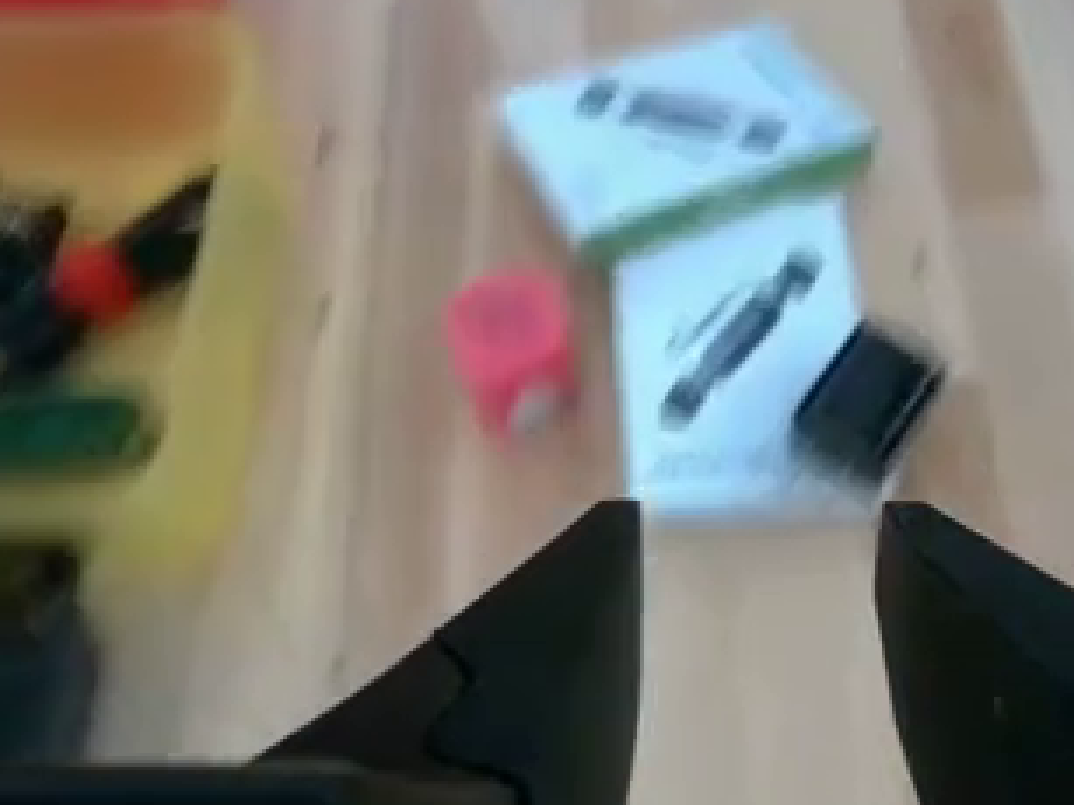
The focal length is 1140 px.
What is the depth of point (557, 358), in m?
0.359
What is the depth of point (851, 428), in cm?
33.0
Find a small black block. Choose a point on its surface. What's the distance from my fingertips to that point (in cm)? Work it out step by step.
Where the fingertips would meet: pixel (770, 555), depth ~ 11.0 cm
Small black block: pixel (865, 400), depth ~ 33.3 cm
Forward = object depth - fingertip depth = 33.3 - 11.0 = 22.3 cm
Right of the fingertips ~ 4.9 cm
Down from the fingertips ~ -0.6 cm
Total distance = sqrt(forward**2 + right**2 + down**2) = sqrt(22.3**2 + 4.9**2 + (-0.6)**2) = 22.8 cm
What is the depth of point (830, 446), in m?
0.334
